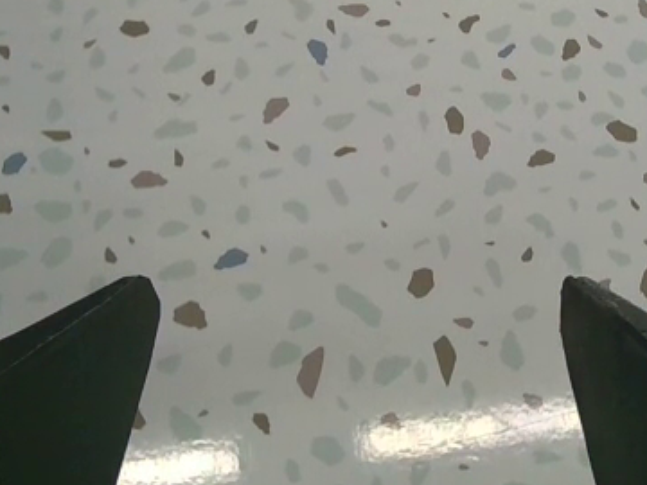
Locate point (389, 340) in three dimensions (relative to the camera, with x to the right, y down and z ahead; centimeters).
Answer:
(3.7, 5.4, 39.4)

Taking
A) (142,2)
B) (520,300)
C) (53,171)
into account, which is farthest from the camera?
(142,2)

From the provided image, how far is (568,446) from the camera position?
14.70 inches

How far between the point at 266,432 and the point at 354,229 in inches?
4.83

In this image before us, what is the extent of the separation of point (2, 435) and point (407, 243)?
1.089 ft

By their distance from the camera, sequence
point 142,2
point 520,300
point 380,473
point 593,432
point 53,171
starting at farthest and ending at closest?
point 142,2 → point 53,171 → point 520,300 → point 380,473 → point 593,432

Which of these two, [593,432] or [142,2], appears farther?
[142,2]

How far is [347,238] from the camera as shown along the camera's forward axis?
41.6cm

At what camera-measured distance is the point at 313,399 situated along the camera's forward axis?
0.383m

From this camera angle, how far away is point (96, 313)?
0.124 meters

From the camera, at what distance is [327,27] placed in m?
0.470

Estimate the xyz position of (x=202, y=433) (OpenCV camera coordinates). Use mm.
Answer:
(-61, 97, 377)

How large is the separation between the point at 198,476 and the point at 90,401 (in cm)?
26.6

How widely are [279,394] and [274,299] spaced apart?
0.171 feet

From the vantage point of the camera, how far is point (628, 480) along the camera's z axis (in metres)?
0.107

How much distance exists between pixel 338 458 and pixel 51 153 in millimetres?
246

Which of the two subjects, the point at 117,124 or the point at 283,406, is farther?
the point at 117,124

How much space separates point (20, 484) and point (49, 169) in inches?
14.18

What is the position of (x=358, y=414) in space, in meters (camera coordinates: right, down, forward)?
(0.019, 0.090, 0.380)

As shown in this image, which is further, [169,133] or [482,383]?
[169,133]

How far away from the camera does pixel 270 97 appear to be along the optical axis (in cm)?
45.0

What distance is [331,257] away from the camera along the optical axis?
411 millimetres

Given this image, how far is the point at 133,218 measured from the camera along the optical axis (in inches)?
16.53
